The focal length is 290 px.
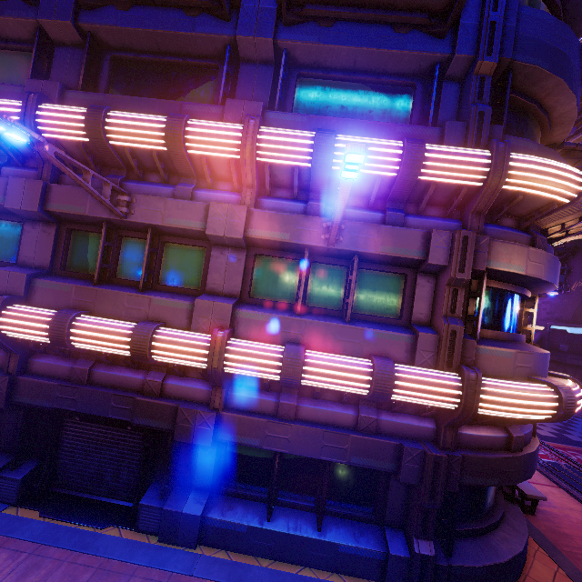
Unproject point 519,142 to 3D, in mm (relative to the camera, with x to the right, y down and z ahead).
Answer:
(5109, -3321, 6500)

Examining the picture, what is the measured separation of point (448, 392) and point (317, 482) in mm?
3817

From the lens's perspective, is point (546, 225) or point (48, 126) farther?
point (546, 225)

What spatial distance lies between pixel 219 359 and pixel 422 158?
5852 millimetres

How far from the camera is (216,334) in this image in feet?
20.1

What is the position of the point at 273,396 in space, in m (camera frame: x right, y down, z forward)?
(-0.42, 2.51, 6.90)

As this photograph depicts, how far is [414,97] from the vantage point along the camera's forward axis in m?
7.23

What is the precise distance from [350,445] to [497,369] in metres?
3.62

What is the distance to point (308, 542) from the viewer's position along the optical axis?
6.38m

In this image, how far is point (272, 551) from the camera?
642 centimetres

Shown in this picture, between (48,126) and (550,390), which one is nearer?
(550,390)

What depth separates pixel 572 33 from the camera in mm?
6945

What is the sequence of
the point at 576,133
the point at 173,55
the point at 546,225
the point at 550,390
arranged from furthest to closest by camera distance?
the point at 576,133 → the point at 173,55 → the point at 546,225 → the point at 550,390

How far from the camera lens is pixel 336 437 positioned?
6.43 metres

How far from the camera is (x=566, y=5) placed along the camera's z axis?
7816mm

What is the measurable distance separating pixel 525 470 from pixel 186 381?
821 cm

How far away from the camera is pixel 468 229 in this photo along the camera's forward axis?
6434 mm

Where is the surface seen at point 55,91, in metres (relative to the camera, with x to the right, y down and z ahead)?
(-5.68, -4.82, 7.03)

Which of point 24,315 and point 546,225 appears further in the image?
point 546,225

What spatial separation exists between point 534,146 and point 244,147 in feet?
21.3

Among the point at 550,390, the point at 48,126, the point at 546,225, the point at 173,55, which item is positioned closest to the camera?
the point at 550,390

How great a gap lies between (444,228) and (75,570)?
10340 millimetres

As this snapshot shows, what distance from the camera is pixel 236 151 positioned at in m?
6.38
